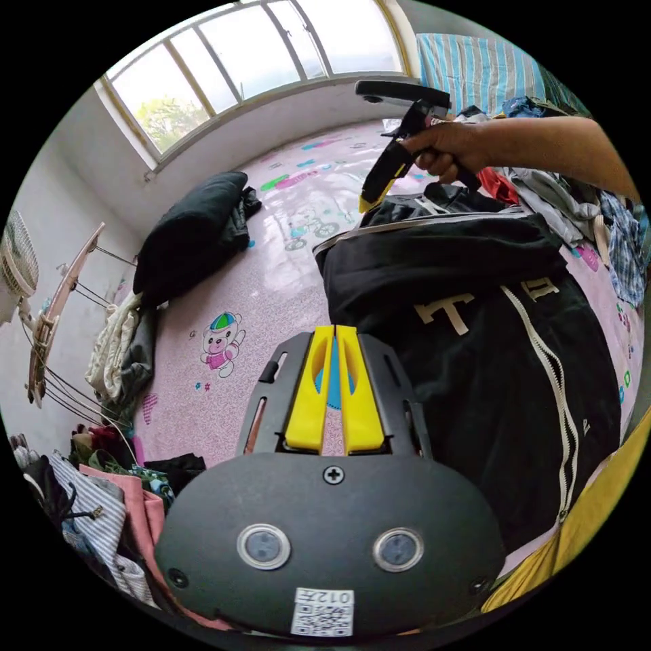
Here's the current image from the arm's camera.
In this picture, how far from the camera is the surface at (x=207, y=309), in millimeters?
It's about 413 millimeters away.
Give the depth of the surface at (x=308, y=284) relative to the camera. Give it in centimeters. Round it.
Approximately 35 centimeters.
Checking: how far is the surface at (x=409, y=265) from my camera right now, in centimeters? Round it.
Depth: 24 centimeters.
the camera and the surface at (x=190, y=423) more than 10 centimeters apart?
yes
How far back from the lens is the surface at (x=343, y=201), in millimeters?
I'd say 448 millimeters.
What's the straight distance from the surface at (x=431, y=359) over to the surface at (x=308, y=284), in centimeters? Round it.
My estimate is 25 centimeters.
